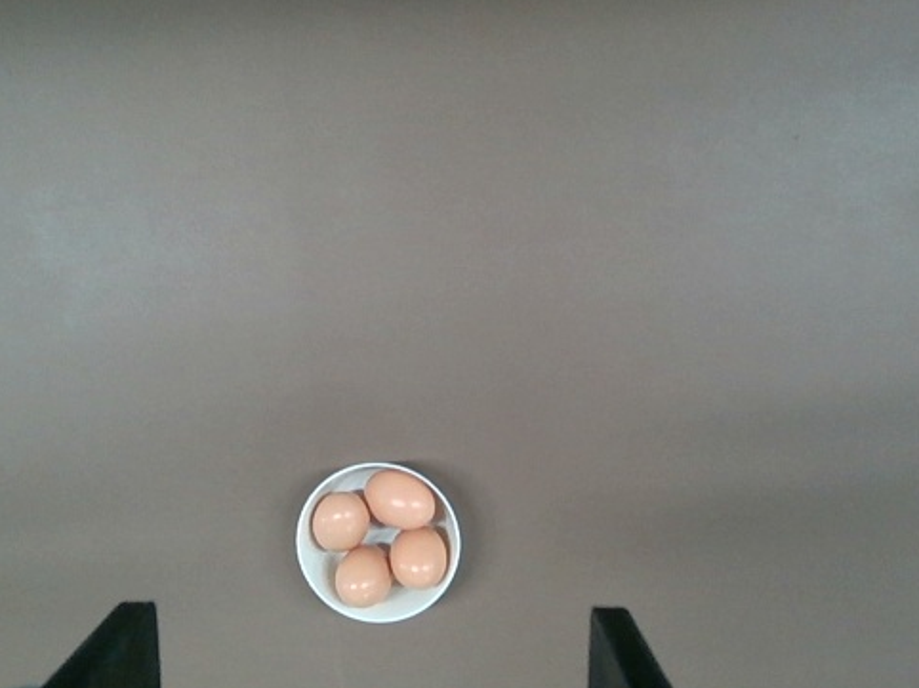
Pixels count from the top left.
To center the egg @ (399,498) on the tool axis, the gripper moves 6 millimeters left and 84 millimeters down.
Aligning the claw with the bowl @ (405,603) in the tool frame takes 3 millimeters left and 164 millimeters down.
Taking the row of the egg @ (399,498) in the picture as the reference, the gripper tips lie below it.
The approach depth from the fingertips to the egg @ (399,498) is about 351 millimeters.
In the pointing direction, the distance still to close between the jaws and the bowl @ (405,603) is 355 millimeters.
